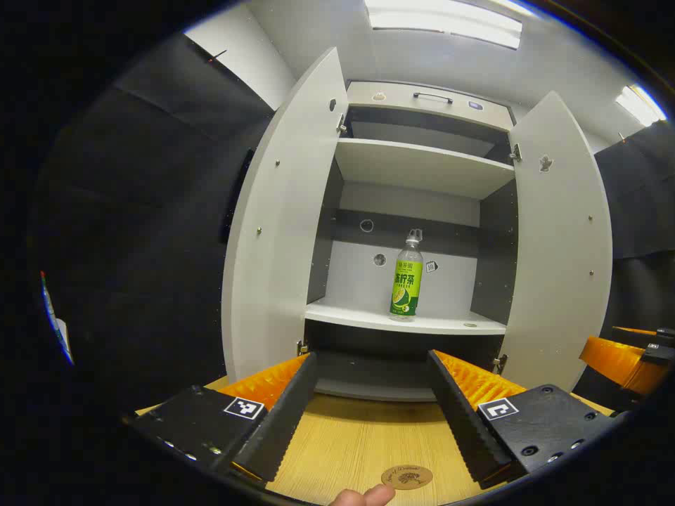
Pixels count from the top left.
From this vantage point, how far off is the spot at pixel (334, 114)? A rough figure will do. I'd estimate 39 cm.
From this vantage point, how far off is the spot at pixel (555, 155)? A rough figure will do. I'd estimate 23 cm.
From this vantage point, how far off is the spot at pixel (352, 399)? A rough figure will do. I'd estimate 55 cm.
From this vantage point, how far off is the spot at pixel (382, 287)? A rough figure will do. I'd estimate 68 cm.
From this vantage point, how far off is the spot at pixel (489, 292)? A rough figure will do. I'd estimate 51 cm.
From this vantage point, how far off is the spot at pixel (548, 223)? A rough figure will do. I'd estimate 28 cm.
